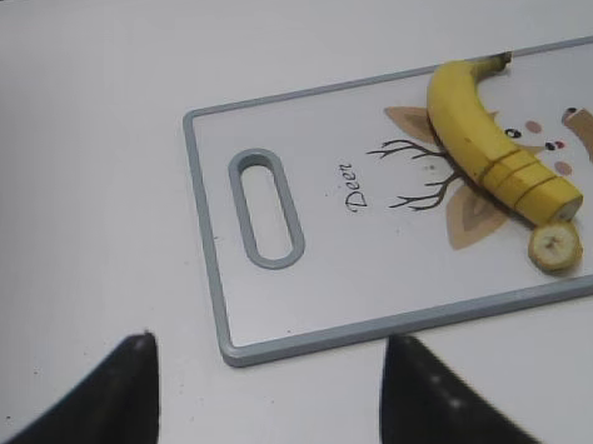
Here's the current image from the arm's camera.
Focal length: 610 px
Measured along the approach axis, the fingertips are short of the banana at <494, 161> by 28 cm.
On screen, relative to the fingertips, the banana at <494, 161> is higher.
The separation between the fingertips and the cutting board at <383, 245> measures 28 cm.
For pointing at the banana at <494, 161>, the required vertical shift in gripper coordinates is down.
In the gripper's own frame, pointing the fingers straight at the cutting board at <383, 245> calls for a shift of 8 cm right and 9 cm down.
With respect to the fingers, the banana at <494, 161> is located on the right.
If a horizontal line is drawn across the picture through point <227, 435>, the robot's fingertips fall above it.
